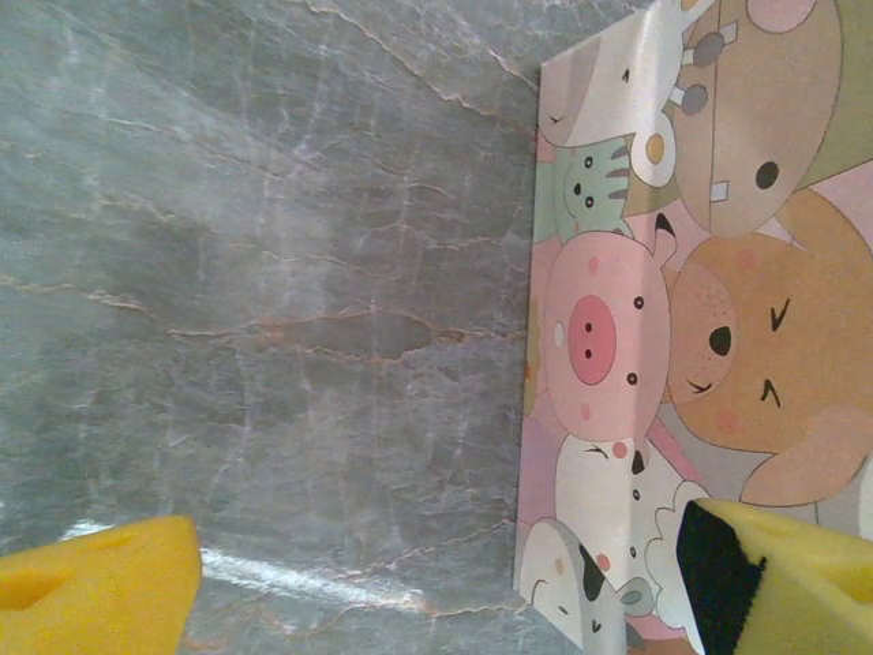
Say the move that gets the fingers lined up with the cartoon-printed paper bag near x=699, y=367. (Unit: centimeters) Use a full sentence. The lateral and vertical move bringing the gripper in line with the cartoon-printed paper bag is 6.8 cm to the right and 0.2 cm up.
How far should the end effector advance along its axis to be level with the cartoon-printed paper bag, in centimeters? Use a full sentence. Projected onto the approach axis, the distance from the fingertips to the cartoon-printed paper bag comes to 5.3 cm.
